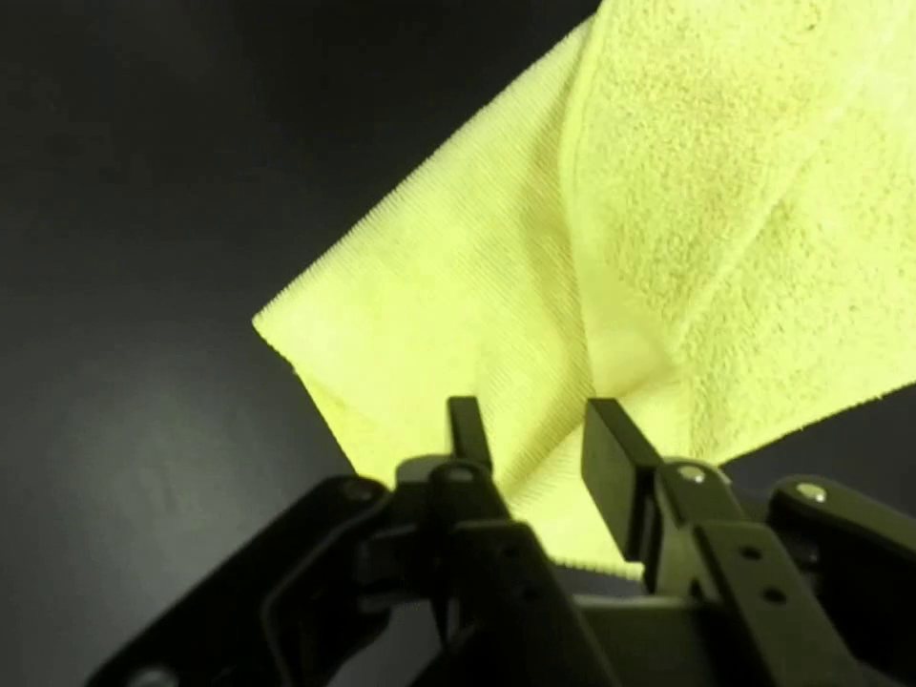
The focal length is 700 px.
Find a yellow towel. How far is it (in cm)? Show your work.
Pixel: (698, 239)
Opposite edges: (559, 44), (795, 429)
Size in pixels = √((795 − 559)² + (429 − 44)²) = 452 px
Physical size ≈ 15.3 cm
Distance = focal length × physical size / size in pixels = 700 × 15.3 / 452 = 23.7 cm
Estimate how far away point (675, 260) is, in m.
0.231
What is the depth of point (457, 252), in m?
0.244
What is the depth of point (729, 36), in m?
0.221
